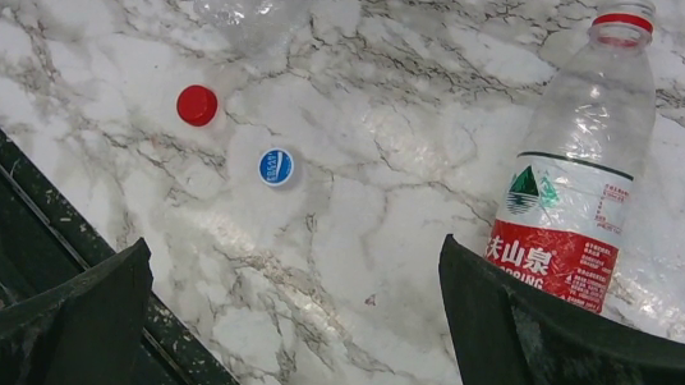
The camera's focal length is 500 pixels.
In this gripper-camera view, which is farther from the fingertips: the red-labelled bottle or the blue label seen at (276, 161)? Answer: the blue label
Which is closer to the robot gripper's fingertips: the red label seen at (565, 264), or the plain red cap seen at (197, 104)? Answer: the red label
